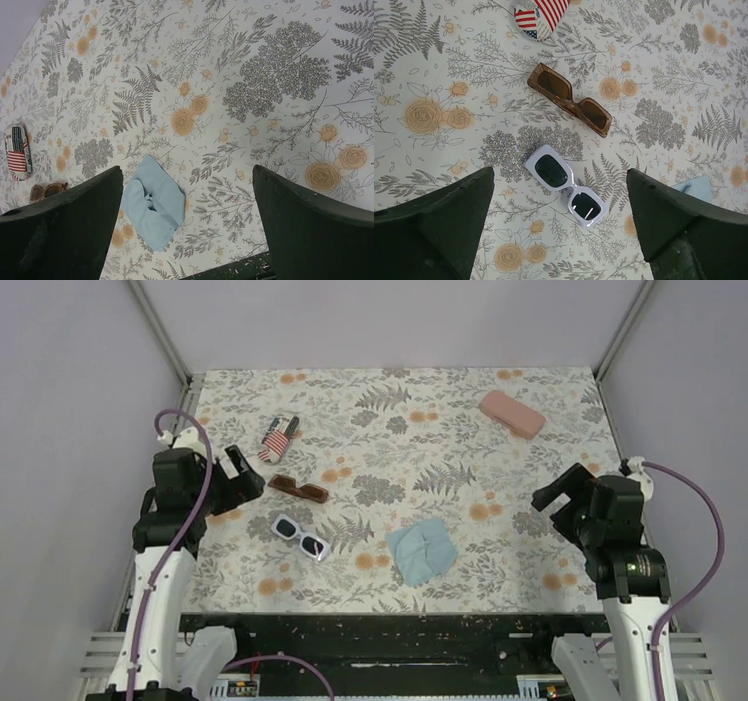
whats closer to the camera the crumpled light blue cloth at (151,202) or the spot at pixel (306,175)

the spot at pixel (306,175)

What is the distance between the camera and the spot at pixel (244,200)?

13.4 inches

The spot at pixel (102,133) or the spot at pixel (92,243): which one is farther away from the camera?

the spot at pixel (102,133)

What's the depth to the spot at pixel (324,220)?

2.8 inches

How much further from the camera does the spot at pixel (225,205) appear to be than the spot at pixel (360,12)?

3.6 inches

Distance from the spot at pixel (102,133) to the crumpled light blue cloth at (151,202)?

7.3 inches

